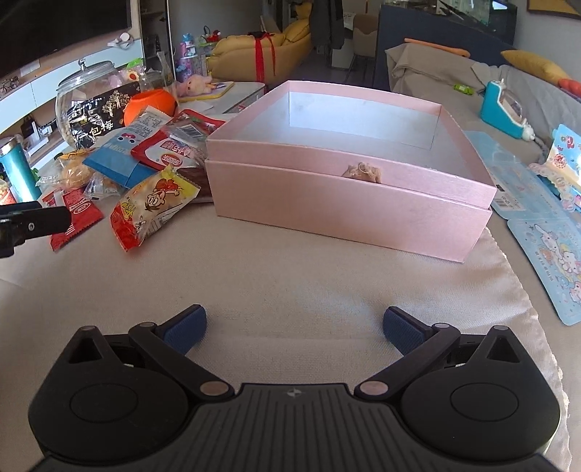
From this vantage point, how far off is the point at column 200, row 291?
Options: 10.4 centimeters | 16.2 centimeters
16.2 centimeters
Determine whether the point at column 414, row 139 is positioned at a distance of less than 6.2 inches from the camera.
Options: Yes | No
No
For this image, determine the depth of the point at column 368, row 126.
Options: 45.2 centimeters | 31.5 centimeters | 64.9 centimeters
31.5 centimeters
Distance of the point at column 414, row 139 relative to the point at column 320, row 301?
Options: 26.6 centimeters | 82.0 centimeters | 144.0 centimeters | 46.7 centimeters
26.6 centimeters
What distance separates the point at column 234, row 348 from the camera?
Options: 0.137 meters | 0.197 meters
0.137 meters
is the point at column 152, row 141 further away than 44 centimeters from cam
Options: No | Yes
No
